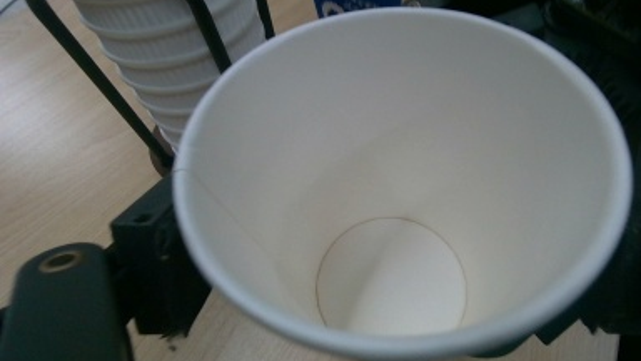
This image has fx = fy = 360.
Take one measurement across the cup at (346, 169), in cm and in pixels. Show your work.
True span ≈ 7.9 cm
Opposite edges: (186, 128), (619, 240)
Apparent span = √((619 - 186)² + (240 - 128)²) = 447 px
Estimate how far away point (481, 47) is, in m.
0.08
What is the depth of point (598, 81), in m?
0.11
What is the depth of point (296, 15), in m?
0.35
